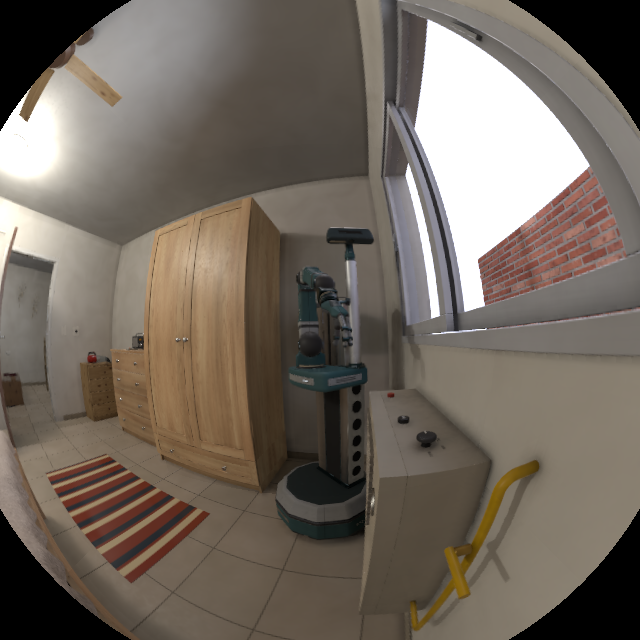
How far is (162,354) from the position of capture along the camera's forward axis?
4.432 ft

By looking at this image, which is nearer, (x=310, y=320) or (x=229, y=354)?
(x=310, y=320)

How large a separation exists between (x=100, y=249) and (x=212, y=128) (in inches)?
103.56

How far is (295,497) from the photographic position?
0.845 m

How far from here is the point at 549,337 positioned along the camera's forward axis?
0.142 metres

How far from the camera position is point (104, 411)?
5.754ft

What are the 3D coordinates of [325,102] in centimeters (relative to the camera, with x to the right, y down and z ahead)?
(3.6, -142.4, 97.2)

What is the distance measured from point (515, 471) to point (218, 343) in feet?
4.581

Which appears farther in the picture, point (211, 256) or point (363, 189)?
point (363, 189)

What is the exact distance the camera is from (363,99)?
93.2cm

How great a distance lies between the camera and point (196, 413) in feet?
4.119

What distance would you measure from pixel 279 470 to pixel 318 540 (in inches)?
31.50

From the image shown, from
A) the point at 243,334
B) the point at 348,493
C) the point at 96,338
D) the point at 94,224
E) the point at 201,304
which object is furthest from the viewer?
the point at 96,338

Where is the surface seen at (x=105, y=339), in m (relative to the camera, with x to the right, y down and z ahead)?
(-3.104, 0.282, 2.174)

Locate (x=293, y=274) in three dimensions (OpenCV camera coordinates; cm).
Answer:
(-21.9, -37.7, 182.0)

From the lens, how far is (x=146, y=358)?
4.519 feet

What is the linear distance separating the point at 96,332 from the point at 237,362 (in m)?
2.781

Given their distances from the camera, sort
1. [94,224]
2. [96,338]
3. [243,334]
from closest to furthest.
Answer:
[243,334] → [94,224] → [96,338]

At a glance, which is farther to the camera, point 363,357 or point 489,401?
point 363,357

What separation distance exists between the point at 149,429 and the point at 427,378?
2299 millimetres

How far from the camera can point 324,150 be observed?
145.9cm

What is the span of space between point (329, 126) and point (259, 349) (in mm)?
1671

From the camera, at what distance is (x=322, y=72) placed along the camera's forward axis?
726mm
